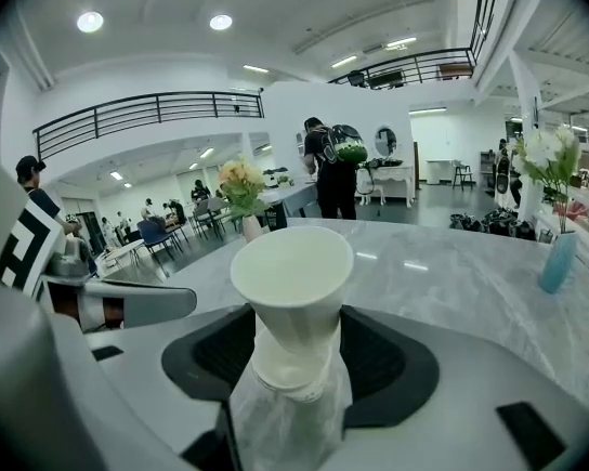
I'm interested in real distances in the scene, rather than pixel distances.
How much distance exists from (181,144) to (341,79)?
493.1 centimetres

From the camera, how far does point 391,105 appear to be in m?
2.34

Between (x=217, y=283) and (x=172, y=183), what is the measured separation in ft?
17.70

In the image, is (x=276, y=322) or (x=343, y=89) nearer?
(x=276, y=322)

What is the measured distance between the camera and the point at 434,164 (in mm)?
3436

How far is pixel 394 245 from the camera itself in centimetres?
40.2

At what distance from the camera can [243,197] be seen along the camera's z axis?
451mm

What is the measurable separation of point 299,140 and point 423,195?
3.23 meters

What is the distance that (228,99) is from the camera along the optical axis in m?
3.51

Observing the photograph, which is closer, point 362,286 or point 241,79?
point 362,286

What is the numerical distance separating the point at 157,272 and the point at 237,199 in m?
2.90

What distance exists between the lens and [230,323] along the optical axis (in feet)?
0.23

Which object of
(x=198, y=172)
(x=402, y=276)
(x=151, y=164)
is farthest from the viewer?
(x=198, y=172)

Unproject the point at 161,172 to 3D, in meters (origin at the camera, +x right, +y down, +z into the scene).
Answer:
(-3.865, -1.784, 3.817)

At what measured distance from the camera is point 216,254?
0.57m

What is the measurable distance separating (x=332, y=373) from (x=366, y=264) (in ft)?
0.81

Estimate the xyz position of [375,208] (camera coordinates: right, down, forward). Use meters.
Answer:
(1.519, -0.502, 2.863)

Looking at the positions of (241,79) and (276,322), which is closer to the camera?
(276,322)

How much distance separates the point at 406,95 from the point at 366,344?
526.2 cm

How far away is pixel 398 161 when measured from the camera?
8.124 feet

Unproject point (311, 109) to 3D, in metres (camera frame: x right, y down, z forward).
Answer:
(0.384, -2.931, 3.219)

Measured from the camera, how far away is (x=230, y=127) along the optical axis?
3.74 m

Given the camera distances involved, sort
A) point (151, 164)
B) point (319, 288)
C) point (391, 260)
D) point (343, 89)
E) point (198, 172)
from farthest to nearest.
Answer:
point (198, 172), point (151, 164), point (343, 89), point (391, 260), point (319, 288)
